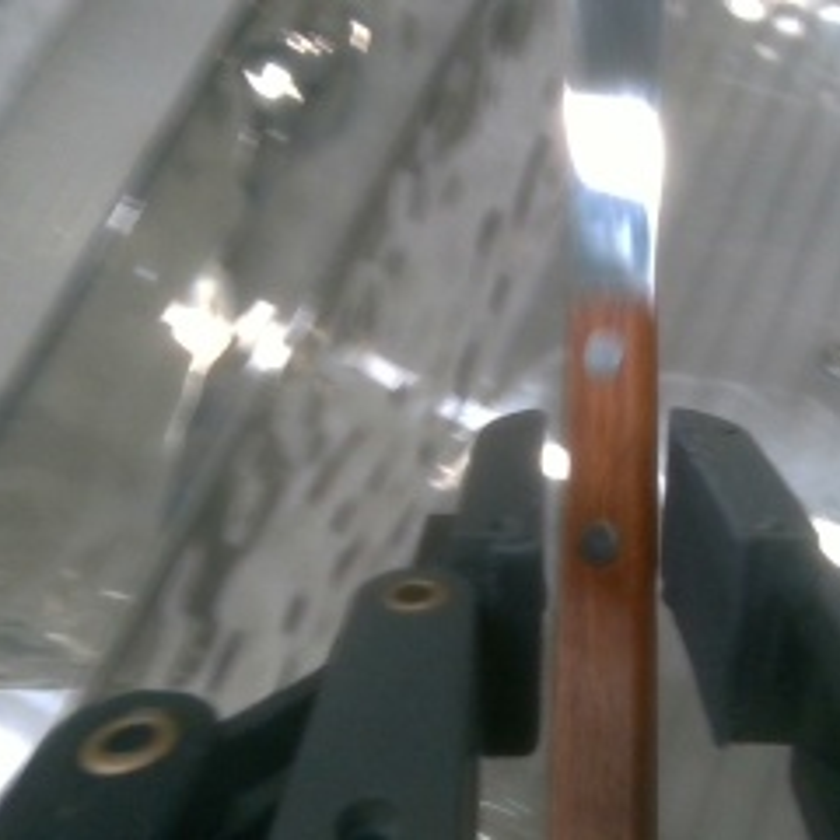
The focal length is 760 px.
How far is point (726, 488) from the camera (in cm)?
7.8
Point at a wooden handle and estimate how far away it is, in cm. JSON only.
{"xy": [603, 743], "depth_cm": 8.6}
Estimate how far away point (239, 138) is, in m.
0.222
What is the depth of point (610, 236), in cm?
8.9
